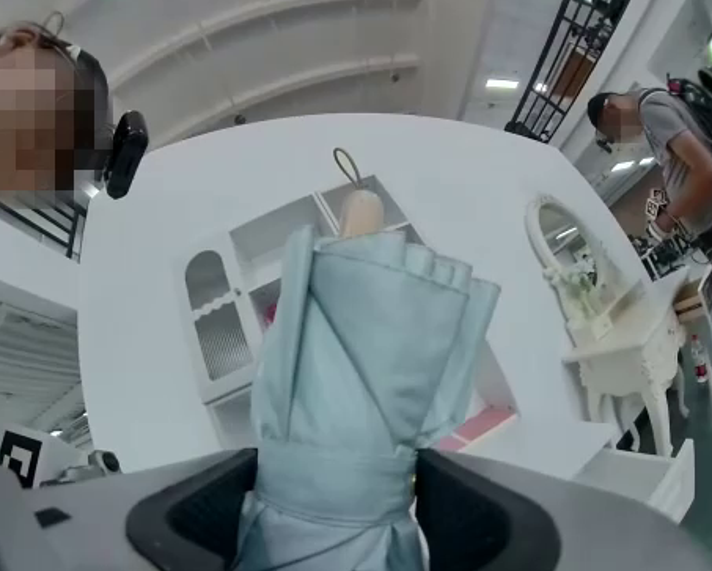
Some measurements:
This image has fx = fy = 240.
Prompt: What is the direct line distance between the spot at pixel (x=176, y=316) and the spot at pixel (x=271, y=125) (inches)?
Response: 59.8

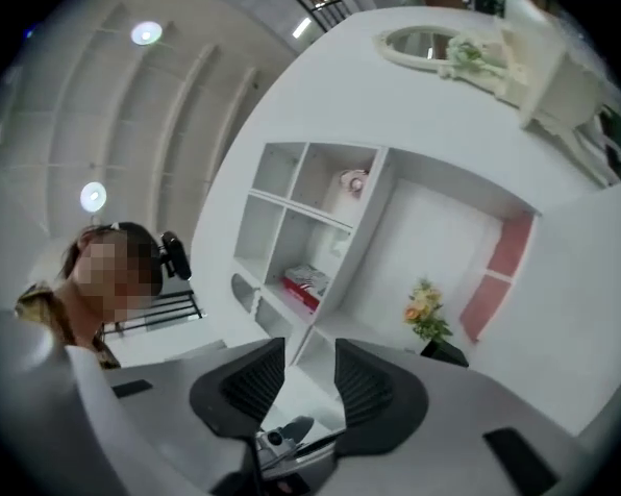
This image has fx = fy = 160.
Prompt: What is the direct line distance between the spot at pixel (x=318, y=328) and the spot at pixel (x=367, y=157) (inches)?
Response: 26.4

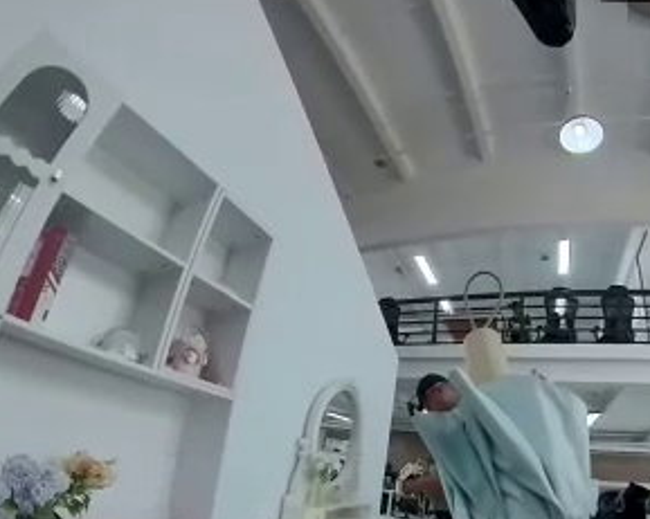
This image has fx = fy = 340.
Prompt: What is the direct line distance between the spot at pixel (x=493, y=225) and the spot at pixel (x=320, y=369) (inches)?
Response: 165.6

